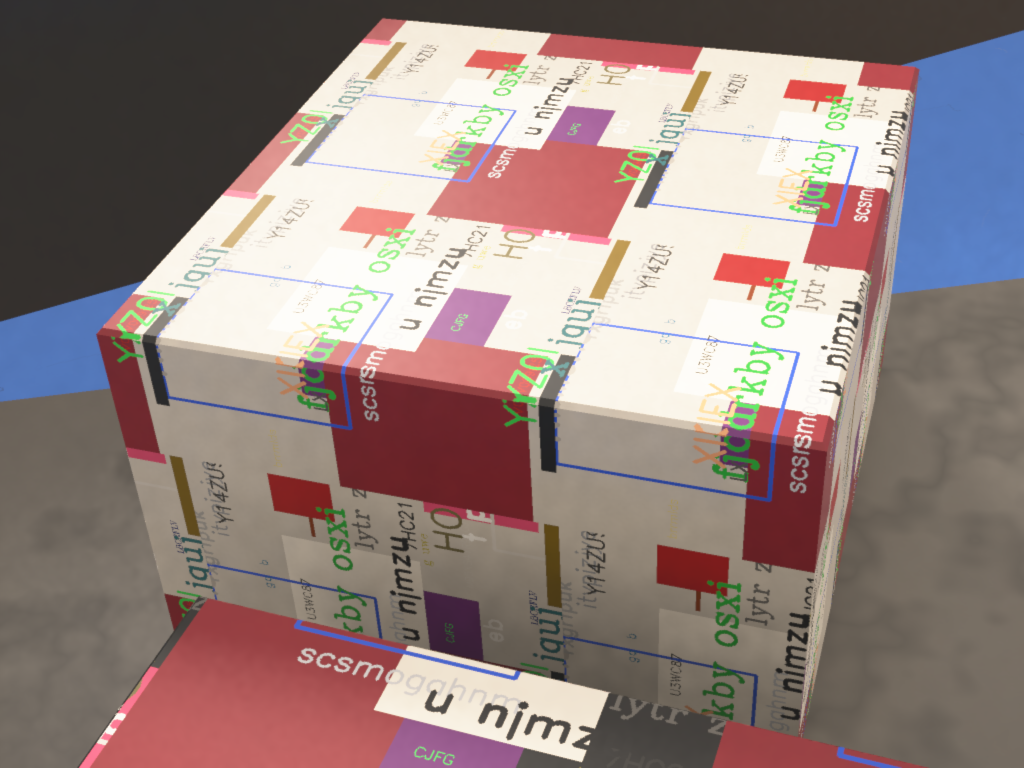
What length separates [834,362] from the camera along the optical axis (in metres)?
0.213

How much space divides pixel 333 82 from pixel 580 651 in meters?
0.122

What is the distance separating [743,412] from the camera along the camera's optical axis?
0.205 m

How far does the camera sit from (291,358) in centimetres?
22.0

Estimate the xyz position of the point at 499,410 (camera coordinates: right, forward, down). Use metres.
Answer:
(-0.002, 0.213, 0.004)

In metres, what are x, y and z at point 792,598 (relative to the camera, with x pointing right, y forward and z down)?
(0.040, 0.217, 0.031)

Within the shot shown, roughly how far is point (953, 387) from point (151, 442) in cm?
17.1

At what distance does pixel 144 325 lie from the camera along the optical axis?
22.9 centimetres

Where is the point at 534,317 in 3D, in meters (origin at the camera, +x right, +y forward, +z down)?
(0.003, 0.226, -0.010)

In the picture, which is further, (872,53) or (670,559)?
(872,53)

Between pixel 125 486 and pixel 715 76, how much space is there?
143 mm

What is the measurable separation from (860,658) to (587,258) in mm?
86

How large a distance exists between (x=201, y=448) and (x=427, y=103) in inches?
3.32

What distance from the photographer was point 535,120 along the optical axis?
27.6 centimetres

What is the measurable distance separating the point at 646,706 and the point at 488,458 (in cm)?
4.3

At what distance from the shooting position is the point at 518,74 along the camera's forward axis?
11.45 inches

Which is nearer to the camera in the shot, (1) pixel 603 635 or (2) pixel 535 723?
(2) pixel 535 723

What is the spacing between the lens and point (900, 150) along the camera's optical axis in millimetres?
264

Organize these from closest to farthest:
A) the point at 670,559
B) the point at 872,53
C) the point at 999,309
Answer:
the point at 670,559 → the point at 999,309 → the point at 872,53

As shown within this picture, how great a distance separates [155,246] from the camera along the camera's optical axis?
0.566 metres

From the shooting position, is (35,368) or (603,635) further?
(35,368)

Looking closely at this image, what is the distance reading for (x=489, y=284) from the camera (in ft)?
0.765

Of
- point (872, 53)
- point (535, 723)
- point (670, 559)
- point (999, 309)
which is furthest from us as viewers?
point (872, 53)
